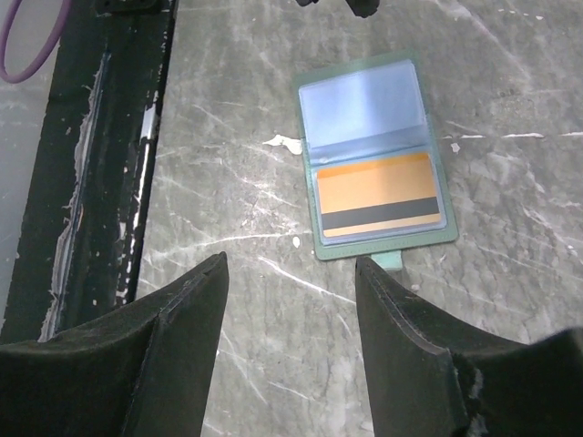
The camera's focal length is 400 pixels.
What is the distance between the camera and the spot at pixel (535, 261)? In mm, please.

269mm

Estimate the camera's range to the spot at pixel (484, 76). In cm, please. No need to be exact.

31cm

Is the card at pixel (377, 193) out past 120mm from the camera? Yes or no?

yes

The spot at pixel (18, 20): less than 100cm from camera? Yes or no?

yes

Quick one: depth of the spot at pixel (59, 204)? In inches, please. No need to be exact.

14in

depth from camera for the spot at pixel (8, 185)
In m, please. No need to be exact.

0.38m

